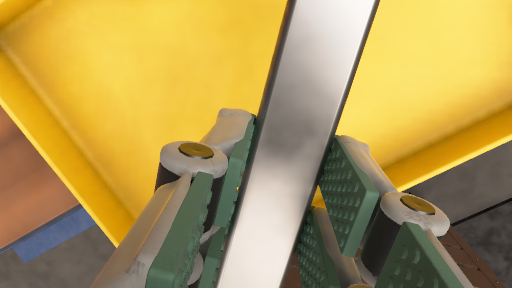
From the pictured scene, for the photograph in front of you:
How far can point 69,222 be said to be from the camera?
876 millimetres

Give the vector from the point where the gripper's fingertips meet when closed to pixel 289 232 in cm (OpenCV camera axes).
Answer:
(0.5, 1.2, 1.5)

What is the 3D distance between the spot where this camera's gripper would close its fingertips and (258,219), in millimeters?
16

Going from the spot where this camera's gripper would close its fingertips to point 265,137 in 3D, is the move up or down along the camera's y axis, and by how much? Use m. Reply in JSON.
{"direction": "up", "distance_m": 0.024}

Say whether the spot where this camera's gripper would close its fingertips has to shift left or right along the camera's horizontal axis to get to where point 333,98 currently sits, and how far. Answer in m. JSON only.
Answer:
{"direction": "right", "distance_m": 0.018}

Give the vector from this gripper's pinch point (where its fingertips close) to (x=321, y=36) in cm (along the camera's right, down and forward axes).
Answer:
(1.3, -5.5, -0.9)

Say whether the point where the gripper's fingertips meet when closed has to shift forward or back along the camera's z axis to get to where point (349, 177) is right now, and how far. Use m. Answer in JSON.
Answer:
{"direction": "back", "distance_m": 0.019}

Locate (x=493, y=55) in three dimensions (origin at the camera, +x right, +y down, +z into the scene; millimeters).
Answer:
(137, -51, 217)

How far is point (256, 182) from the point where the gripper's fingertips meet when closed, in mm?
13

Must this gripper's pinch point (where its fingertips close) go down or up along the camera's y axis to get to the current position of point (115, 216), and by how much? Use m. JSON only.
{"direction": "down", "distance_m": 0.026}

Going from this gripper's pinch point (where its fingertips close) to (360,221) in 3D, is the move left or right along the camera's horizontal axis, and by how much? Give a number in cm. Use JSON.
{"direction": "right", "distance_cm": 1.9}

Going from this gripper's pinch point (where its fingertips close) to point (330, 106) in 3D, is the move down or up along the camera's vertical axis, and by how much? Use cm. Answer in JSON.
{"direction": "up", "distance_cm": 3.4}

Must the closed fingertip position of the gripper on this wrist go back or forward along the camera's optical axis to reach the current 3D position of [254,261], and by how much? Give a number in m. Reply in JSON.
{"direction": "forward", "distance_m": 0.020}

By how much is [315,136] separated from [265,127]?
17mm

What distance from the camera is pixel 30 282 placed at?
137.1 cm

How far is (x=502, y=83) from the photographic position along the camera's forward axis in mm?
222

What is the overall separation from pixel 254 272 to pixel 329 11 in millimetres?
100

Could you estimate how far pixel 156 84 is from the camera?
0.763 feet

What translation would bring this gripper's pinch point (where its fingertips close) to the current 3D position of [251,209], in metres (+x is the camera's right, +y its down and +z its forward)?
(-0.009, 0.003, 0.012)

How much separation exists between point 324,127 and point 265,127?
0.02 m
